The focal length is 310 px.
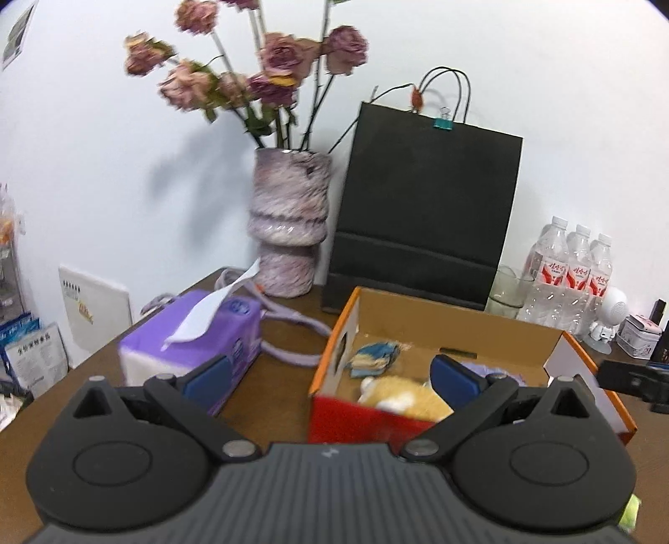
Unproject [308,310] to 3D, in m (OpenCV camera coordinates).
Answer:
(-0.037, 0.047, 0.502)

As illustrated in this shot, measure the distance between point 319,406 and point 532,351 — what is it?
1.196 feet

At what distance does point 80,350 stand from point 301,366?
1.147 metres

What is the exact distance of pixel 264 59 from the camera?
0.307m

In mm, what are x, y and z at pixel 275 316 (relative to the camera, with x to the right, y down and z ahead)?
(-82, 52, 453)

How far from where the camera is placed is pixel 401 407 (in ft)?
0.774

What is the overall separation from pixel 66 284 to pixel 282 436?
1.087 m

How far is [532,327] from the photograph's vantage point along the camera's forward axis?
15.32 inches

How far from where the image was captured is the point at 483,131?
38.5 cm

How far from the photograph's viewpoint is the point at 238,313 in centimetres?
31.3

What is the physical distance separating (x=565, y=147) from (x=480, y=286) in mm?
347

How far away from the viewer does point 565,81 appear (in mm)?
387

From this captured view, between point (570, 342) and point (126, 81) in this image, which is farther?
point (126, 81)

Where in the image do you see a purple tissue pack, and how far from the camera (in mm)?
(192, 335), 230 mm

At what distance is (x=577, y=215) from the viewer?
473 millimetres

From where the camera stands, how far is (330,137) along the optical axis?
534 mm

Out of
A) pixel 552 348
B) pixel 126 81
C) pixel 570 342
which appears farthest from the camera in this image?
pixel 126 81

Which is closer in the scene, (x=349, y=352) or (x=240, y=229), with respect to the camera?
(x=349, y=352)
